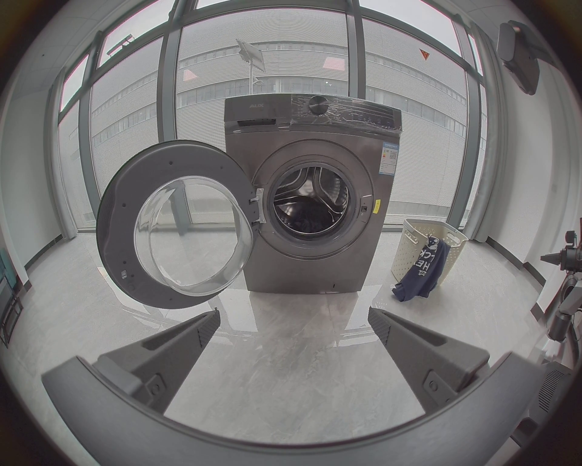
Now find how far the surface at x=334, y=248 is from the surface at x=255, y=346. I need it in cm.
51.4cm

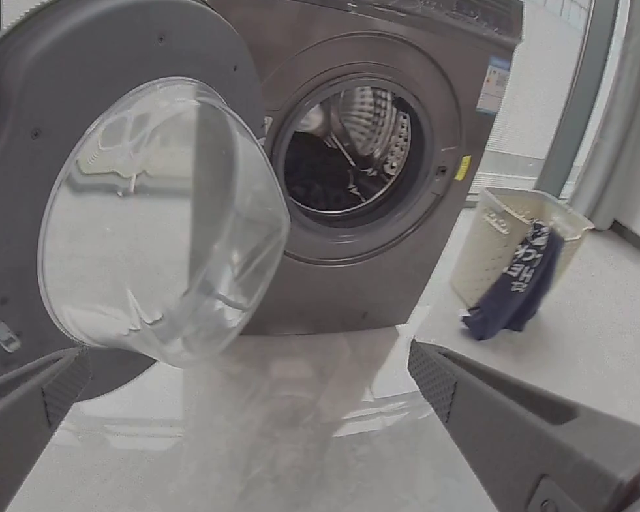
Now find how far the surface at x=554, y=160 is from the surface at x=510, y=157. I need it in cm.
37.6cm

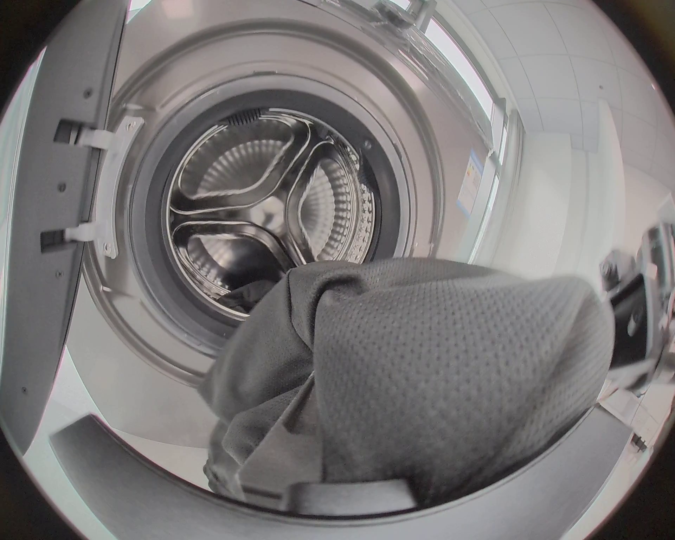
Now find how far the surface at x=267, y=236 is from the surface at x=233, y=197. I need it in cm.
12.4cm

